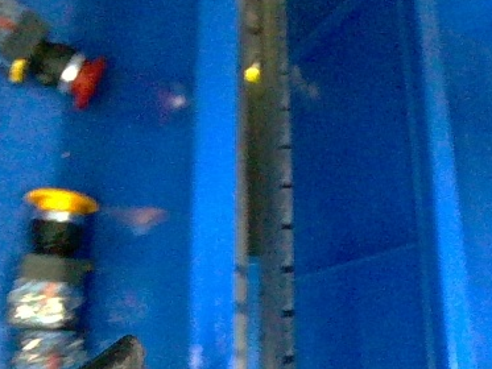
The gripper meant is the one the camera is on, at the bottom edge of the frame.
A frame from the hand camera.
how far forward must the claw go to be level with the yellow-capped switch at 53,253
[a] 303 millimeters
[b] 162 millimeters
b
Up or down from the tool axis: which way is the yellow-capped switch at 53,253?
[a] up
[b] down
b
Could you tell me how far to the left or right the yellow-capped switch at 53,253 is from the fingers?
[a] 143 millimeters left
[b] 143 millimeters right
a
